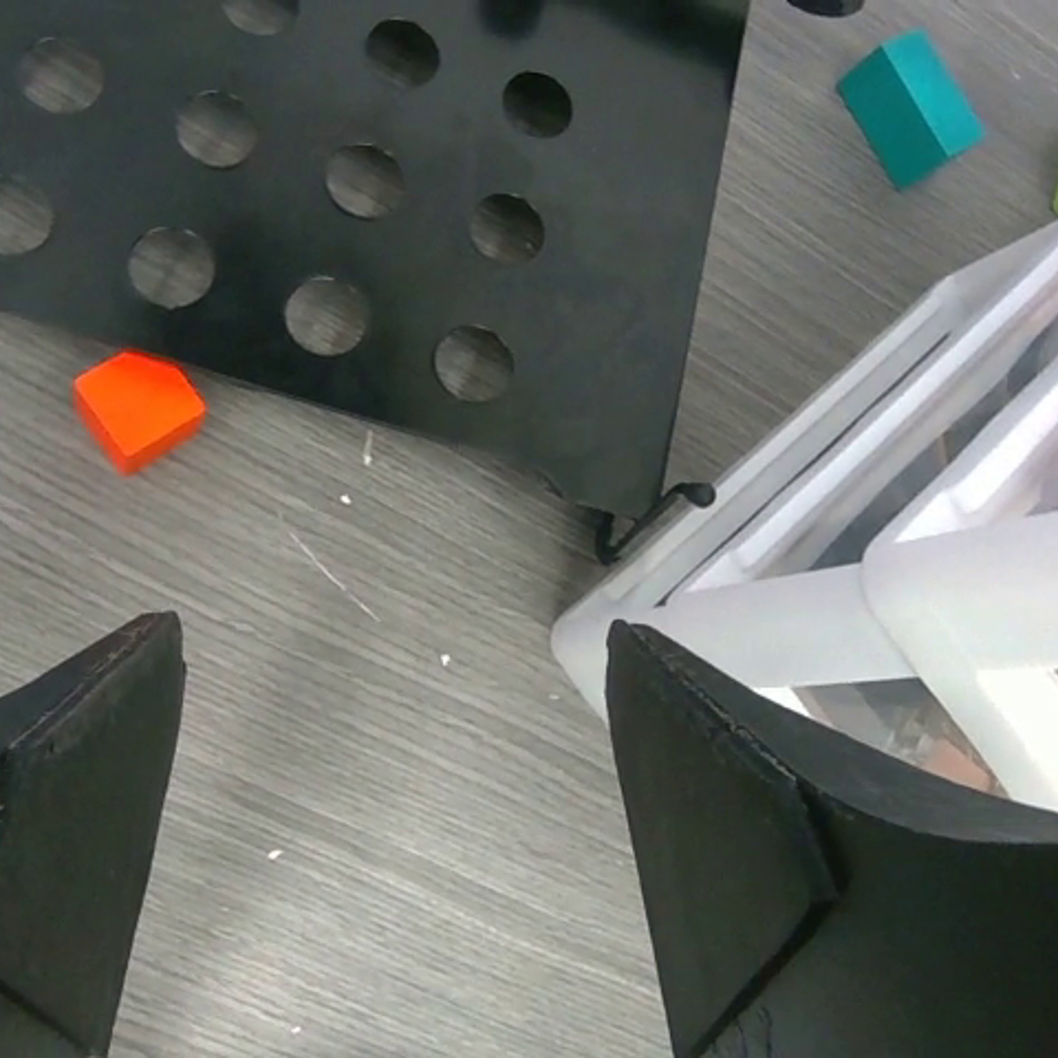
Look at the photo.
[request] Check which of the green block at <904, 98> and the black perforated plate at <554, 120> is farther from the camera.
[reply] green block
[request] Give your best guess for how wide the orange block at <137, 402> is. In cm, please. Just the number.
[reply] 2.9
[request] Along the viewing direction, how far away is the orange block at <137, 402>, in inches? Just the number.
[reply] 9.7
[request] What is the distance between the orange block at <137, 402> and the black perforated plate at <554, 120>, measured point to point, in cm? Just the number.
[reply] 15.7
